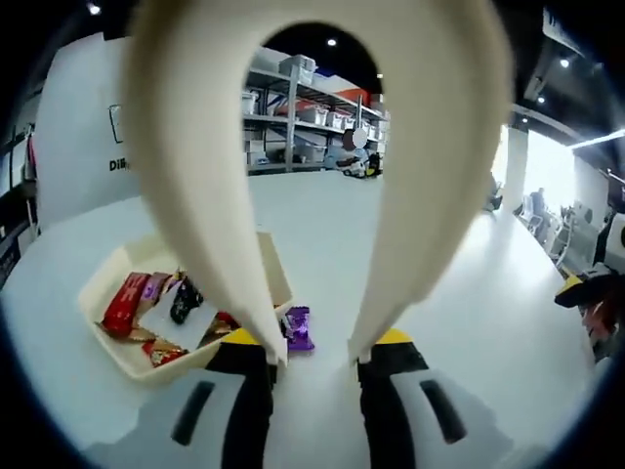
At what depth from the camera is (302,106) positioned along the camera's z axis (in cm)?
277.7

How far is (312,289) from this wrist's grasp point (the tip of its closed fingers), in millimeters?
74

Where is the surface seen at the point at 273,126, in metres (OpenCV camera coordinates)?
(-0.598, -1.497, 2.544)

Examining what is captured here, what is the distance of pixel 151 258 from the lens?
188 mm

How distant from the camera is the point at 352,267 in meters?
0.242

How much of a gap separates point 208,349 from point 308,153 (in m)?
2.844

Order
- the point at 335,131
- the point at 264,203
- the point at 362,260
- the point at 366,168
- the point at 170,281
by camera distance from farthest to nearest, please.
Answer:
the point at 335,131 > the point at 366,168 > the point at 264,203 > the point at 362,260 > the point at 170,281

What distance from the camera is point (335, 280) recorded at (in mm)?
215

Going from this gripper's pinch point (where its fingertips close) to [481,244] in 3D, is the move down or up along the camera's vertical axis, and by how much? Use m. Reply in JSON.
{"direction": "up", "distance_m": 0.029}

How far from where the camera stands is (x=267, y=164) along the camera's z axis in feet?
7.009

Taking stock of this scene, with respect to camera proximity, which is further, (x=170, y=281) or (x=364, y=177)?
(x=364, y=177)

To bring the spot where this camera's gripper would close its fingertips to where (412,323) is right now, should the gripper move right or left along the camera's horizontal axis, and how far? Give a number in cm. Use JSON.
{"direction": "right", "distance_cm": 8.7}

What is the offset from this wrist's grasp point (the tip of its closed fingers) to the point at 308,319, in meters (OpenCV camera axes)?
(-0.005, 0.020, 0.037)

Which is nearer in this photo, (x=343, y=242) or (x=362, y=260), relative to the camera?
(x=362, y=260)

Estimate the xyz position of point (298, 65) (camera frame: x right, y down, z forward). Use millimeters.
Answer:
(-231, -2077, 1911)

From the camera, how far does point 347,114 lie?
310.4cm

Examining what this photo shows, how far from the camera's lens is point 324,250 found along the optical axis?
0.907 feet

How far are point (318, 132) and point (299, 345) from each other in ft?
11.514

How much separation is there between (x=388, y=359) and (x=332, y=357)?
7.1cm

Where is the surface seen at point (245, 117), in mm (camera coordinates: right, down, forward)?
(-700, -1143, 1704)

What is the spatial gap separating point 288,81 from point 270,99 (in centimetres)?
56.4

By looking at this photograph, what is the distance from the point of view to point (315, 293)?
0.193 meters

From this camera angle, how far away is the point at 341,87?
3.293 meters

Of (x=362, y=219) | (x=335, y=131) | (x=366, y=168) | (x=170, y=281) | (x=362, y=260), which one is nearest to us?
(x=170, y=281)

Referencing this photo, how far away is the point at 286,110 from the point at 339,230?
2476 millimetres

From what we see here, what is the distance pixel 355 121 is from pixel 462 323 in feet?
11.580
